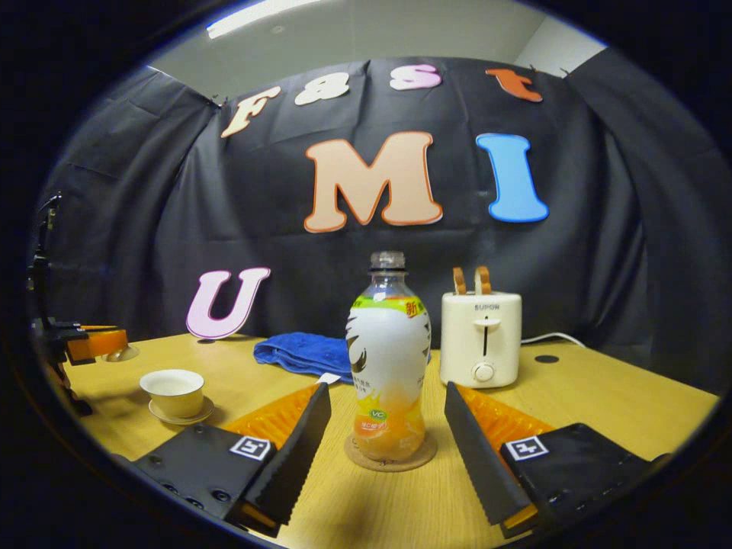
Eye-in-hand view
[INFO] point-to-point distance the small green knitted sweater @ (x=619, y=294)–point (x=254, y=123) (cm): no small green knitted sweater in this image
[INFO] range to point (x=385, y=303) (cm): 16.4
